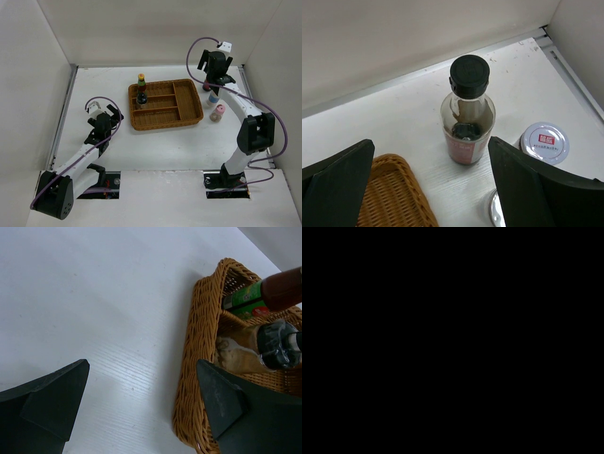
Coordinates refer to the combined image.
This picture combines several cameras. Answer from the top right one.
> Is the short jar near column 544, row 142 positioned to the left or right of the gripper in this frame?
right
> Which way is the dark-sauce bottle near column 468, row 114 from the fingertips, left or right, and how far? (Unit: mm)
36 to the right
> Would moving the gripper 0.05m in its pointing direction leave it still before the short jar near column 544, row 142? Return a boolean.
True
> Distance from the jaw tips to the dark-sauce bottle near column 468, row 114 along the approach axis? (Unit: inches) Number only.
2.1
